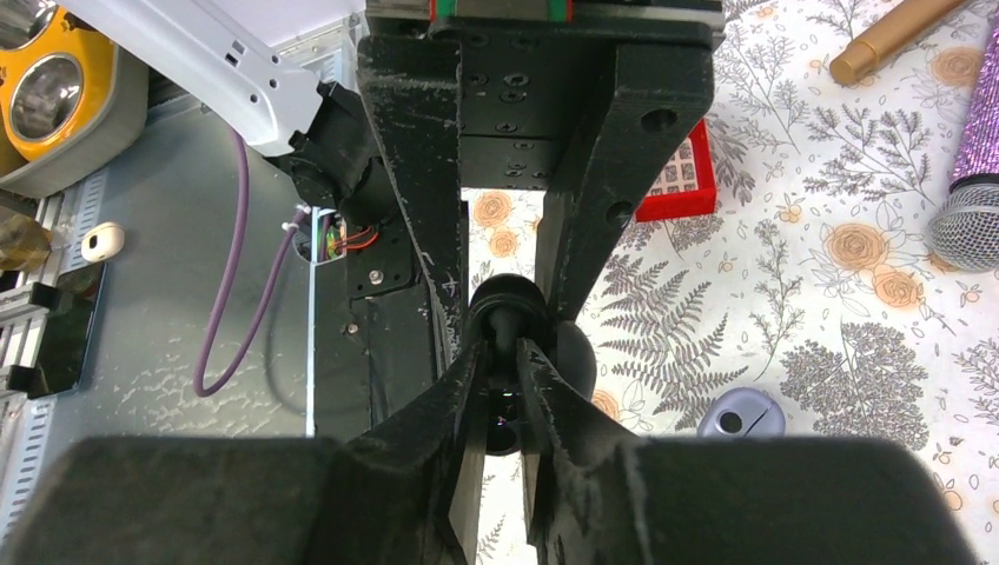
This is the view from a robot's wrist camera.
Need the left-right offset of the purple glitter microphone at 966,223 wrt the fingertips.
Best guess: 303 mm right.
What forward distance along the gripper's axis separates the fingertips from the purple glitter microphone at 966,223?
Looks like 163 mm.
